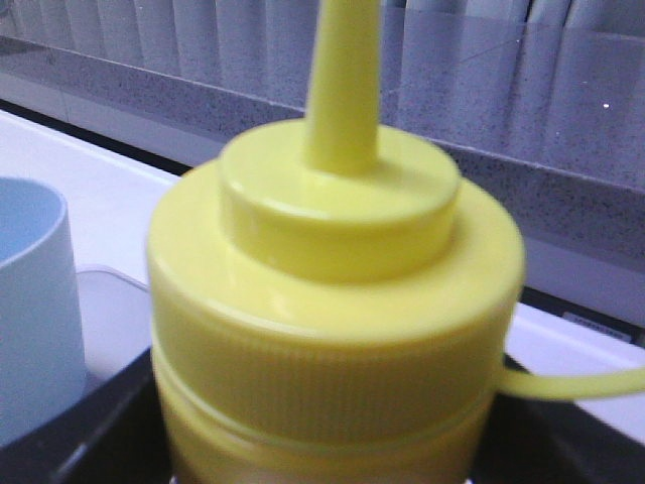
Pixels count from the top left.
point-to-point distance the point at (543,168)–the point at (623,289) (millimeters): 93
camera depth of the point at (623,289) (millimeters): 306
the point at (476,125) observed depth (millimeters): 349
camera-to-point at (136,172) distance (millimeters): 489
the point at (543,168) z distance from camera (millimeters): 289
